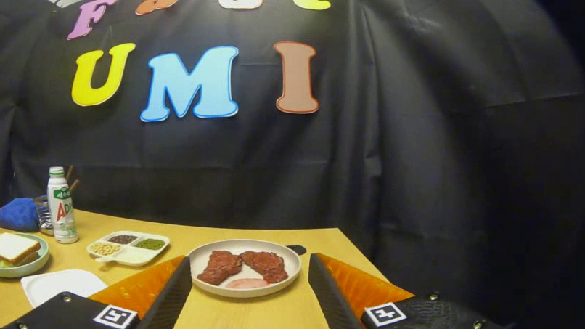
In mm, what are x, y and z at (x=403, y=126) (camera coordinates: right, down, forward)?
(382, -147, 742)

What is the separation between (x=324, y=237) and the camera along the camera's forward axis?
0.576 m

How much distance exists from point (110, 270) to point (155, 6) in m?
1.176

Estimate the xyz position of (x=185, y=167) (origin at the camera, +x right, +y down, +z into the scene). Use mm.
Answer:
(-349, 11, 724)

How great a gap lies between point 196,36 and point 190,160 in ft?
1.807

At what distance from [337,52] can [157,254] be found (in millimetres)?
928

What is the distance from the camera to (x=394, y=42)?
2.492ft

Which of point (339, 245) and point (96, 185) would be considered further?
point (96, 185)

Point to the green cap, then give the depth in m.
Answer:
(56, 171), 0.326 m

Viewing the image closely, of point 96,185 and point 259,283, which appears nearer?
point 259,283

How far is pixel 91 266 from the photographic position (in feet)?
0.910

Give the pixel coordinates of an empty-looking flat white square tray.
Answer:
(63, 286)

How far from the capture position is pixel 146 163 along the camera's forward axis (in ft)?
2.295

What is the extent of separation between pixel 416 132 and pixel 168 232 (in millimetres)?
828

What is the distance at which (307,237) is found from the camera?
57.4cm

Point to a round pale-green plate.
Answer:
(11,271)

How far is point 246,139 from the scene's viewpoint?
0.756 meters

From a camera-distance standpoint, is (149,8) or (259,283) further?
(149,8)

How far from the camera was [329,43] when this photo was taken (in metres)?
0.807

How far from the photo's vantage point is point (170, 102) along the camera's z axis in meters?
0.714
